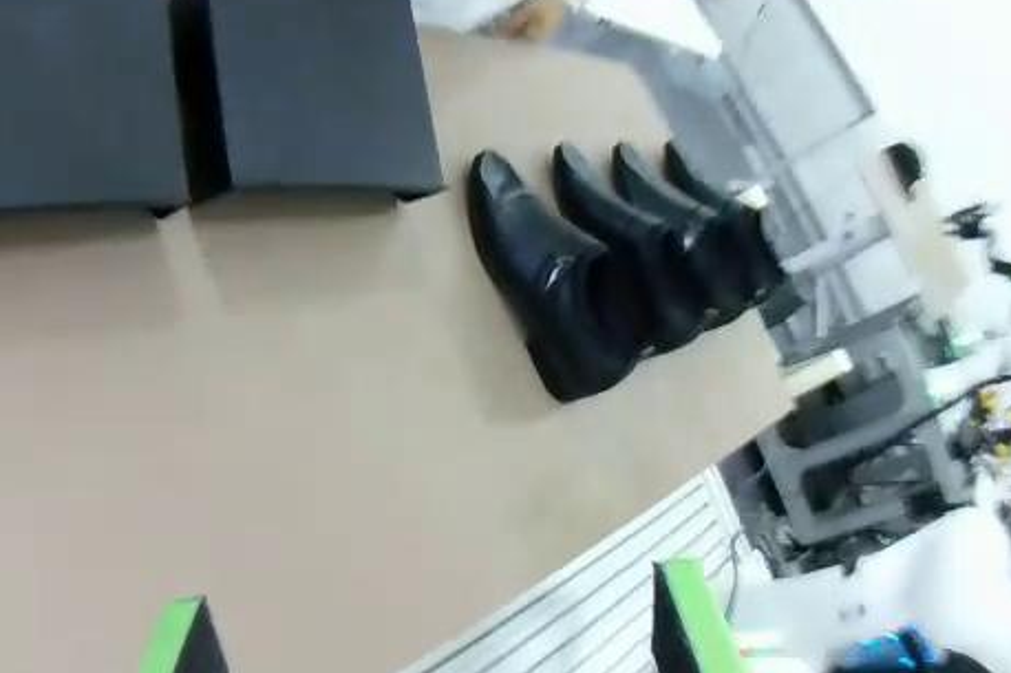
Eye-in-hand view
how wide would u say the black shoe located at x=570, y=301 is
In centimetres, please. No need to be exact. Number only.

10

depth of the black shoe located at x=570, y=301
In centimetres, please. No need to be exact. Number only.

73

